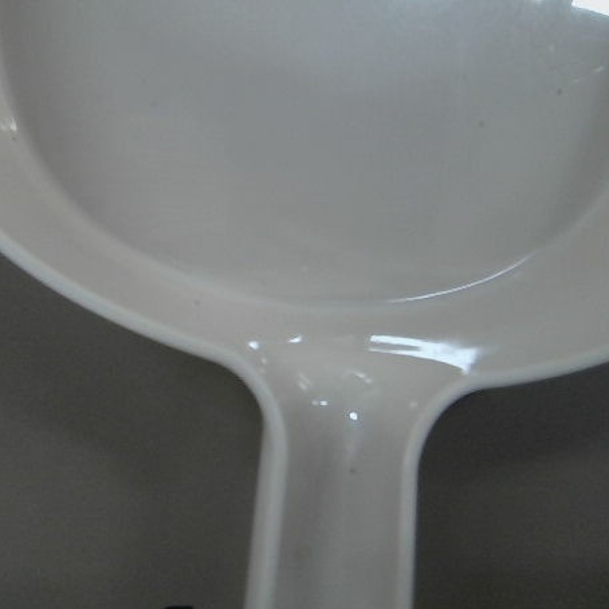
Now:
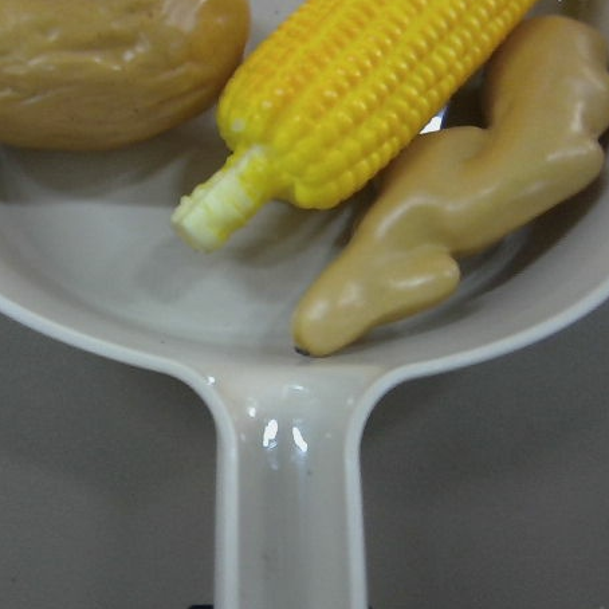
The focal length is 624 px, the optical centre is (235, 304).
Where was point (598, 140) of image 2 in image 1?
out of view
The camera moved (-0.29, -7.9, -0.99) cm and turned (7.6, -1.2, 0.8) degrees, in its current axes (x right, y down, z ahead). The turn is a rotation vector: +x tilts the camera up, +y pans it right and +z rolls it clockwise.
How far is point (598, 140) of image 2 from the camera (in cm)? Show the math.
Same point in image 1: out of view, so can't triangulate
Depth ~ 18.8 cm
